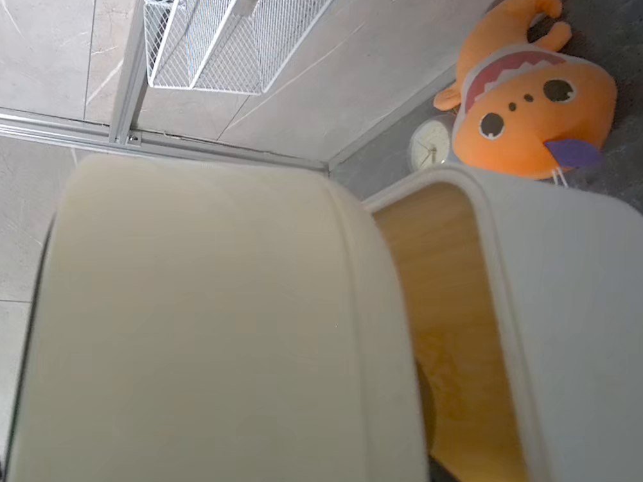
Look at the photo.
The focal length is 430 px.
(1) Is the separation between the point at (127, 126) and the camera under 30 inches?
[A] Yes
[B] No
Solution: A
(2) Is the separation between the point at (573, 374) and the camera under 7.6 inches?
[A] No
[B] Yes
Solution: B
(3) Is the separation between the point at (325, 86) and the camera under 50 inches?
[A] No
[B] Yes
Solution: B
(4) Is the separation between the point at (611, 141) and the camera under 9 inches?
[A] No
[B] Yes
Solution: A
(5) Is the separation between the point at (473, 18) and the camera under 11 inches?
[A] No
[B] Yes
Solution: A
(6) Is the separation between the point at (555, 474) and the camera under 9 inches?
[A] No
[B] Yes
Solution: B
